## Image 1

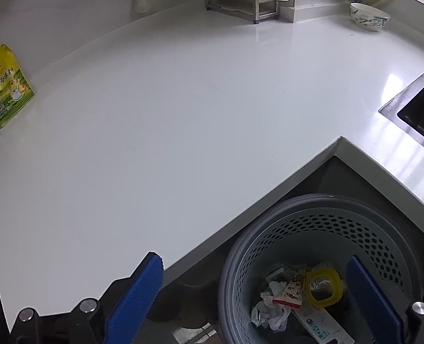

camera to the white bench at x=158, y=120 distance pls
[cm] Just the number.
33.0
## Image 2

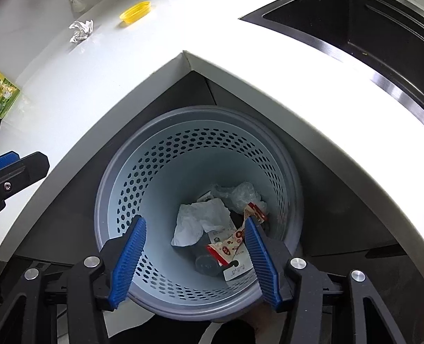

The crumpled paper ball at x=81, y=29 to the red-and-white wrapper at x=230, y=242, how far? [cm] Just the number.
60.9
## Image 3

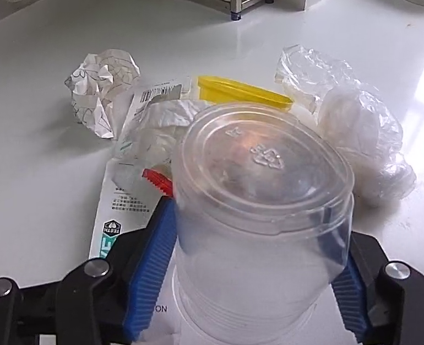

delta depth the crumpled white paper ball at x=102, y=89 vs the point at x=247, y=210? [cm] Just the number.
16.9
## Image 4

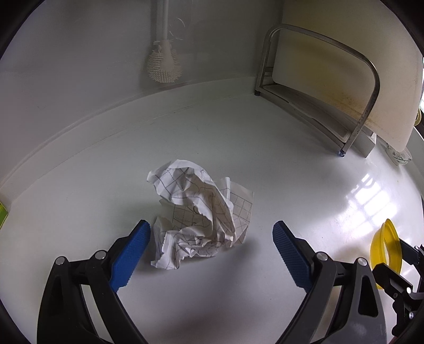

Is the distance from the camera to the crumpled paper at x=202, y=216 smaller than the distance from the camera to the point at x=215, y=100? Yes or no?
Yes
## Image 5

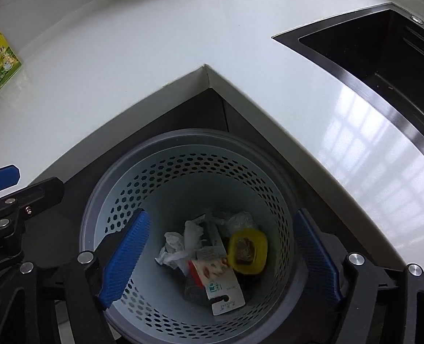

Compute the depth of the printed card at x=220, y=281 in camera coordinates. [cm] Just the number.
33.1
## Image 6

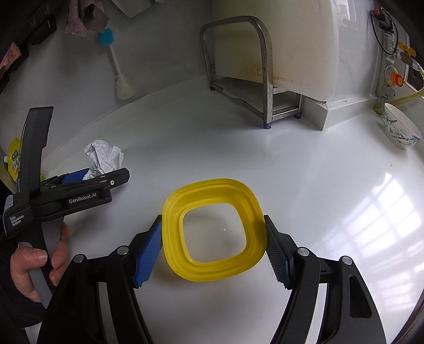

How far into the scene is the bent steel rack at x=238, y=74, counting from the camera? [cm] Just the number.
23.3
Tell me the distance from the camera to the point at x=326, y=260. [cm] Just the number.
6.4
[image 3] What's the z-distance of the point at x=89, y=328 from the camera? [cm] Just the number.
6.3
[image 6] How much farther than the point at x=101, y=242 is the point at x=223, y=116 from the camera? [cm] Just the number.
11.6
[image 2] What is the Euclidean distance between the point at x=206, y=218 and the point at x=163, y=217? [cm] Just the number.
8.7
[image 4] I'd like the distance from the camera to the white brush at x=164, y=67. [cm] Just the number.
17.0
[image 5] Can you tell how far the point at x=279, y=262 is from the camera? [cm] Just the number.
26.9
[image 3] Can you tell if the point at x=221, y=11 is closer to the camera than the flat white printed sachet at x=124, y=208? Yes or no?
No
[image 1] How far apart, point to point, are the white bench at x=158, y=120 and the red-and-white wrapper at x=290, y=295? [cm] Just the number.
33.5
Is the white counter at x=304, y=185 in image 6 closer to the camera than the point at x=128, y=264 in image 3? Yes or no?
No
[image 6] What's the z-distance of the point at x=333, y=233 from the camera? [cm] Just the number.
12.0
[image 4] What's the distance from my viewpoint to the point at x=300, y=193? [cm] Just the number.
15.7
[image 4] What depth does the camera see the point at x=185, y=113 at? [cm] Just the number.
23.6
